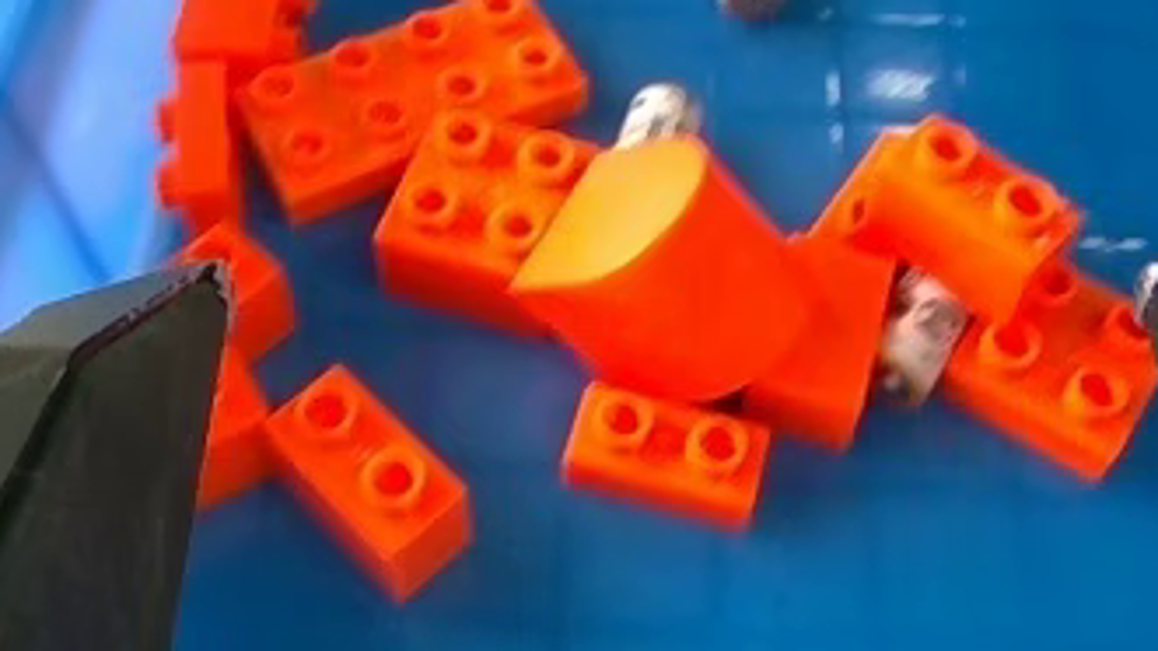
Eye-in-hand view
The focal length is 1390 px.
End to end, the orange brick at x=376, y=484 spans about 3.2 cm.
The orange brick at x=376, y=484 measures 1.7 cm across.
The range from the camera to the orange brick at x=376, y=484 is 19.2 cm.
